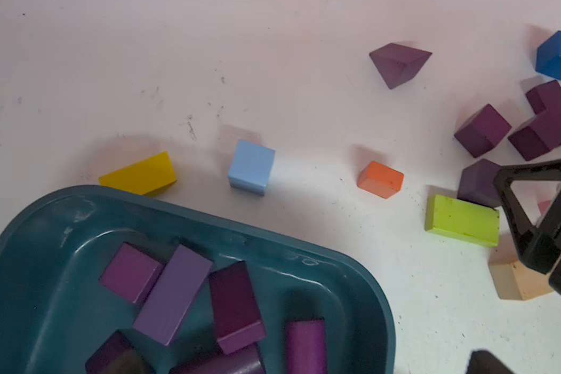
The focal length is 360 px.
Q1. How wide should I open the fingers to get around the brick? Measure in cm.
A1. 3.0

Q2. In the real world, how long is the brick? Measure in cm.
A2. 5.5

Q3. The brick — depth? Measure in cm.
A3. 24.3

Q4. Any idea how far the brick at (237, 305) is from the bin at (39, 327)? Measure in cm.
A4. 13.6

